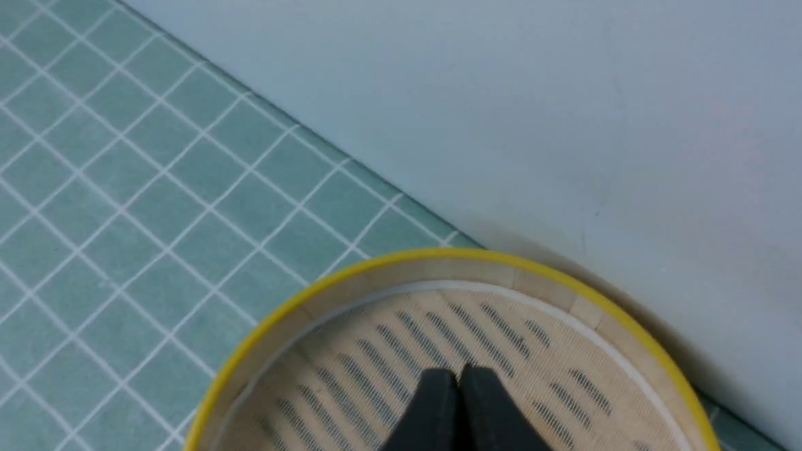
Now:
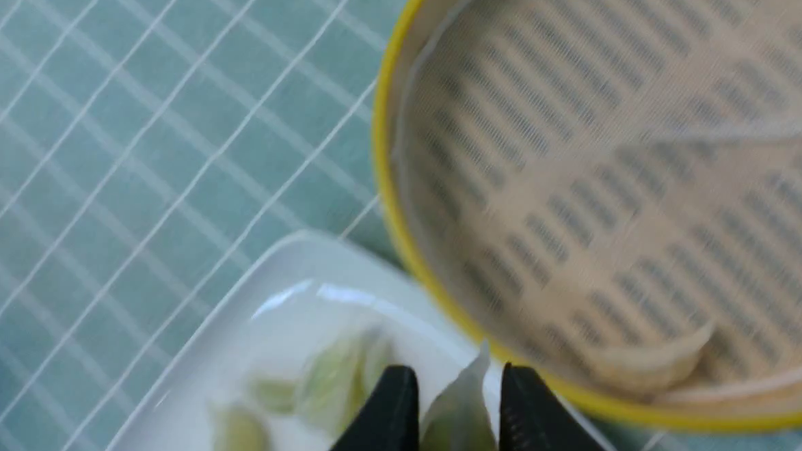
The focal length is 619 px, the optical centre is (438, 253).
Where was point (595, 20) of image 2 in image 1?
[390, 376]
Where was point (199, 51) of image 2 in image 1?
[19, 369]
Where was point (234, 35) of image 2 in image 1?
[58, 355]
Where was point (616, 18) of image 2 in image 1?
[407, 375]
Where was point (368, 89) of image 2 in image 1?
[187, 416]
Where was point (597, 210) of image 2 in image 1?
out of view
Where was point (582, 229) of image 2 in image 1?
out of view
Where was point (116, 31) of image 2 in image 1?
out of view
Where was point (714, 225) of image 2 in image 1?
out of view
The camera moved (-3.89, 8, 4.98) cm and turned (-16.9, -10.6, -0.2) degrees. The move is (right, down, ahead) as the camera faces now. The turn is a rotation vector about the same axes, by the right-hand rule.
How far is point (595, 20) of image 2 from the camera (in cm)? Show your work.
In image 1: (390, 376)
Lens distortion: small
Corrected for the turn = (390, 376) rotated by (16.9, 10.6, 0.2) degrees = (505, 191)
Shift in y = 191 − 20 = 171 px
Pixels from centre = 191 − 253 = -62 px
Depth = (focal length × move down − pixels from centre × move ahead) ÷ shift = (619 × 8 − (-62) × 4.98) ÷ 171 = (4952 − (-308.76)) ÷ 171 = 5260.76 ÷ 171 = 30.8 cm
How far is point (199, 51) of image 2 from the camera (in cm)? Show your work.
In image 1: (19, 369)
Lens distortion: small
Corrected for the turn = (19, 369) rotated by (16.9, 10.6, 0.2) degrees = (172, 181)
Shift in y = 181 − 51 = 130 px
Pixels from centre = 181 − 253 = -72 px
Depth = (focal length × move down − pixels from centre × move ahead) ÷ shift = (619 × 8 − (-72) × 4.98) ÷ 130 = (4952 − (-358.56)) ÷ 130 = 5310.56 ÷ 130 = 40.9 cm
